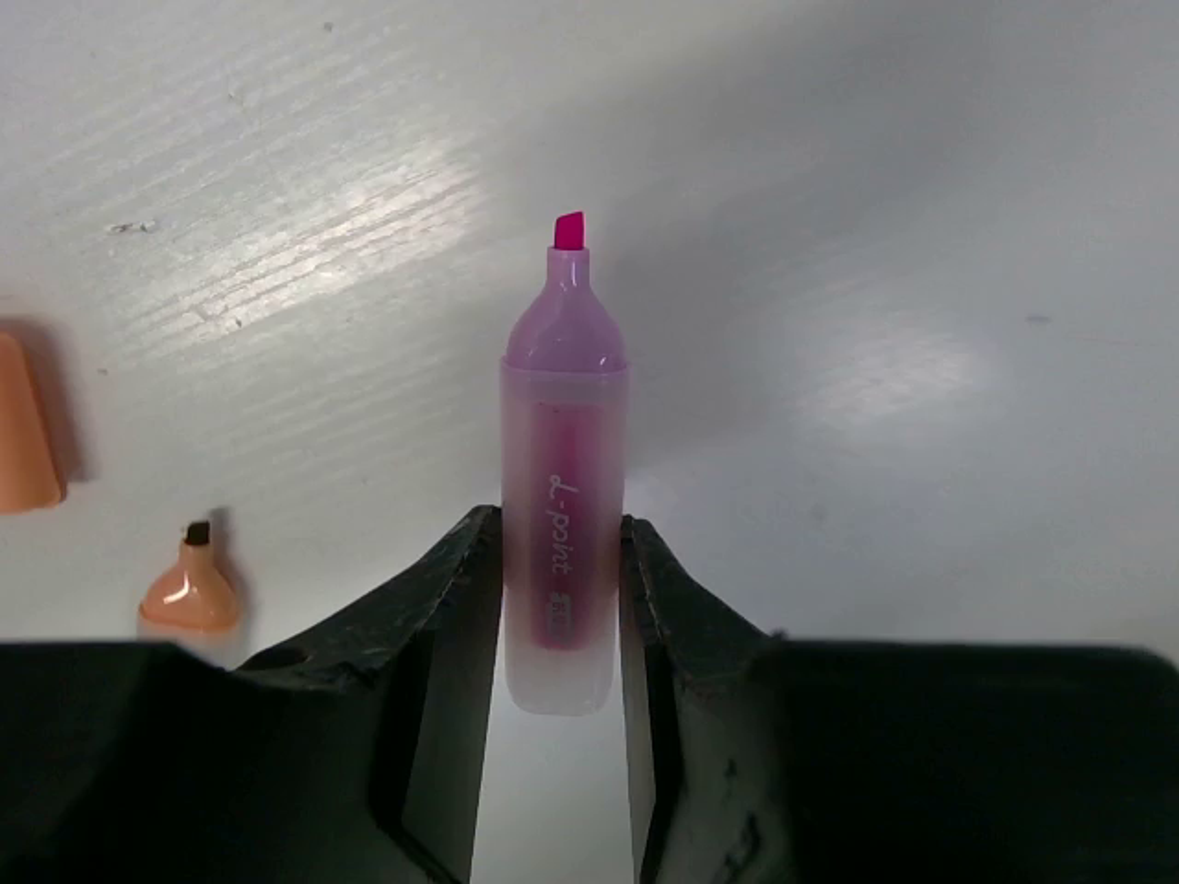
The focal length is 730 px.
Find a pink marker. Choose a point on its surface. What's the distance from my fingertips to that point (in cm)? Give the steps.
Where the fingertips would meet: at (559, 529), depth ≈ 14.9 cm
Pink marker: at (562, 369), depth ≈ 12.0 cm
Forward = object depth - fingertip depth = 12.0 - 14.9 = -2.9 cm
Right of the fingertips ≈ 0.2 cm
Down from the fingertips ≈ -3.0 cm
Distance = √(forward² + right² + down²) = √((-2.9)² + 0.2² + (-3.0)²) = 4.2 cm
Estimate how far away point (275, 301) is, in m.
0.164
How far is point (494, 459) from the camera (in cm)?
17.9
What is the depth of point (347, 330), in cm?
16.7
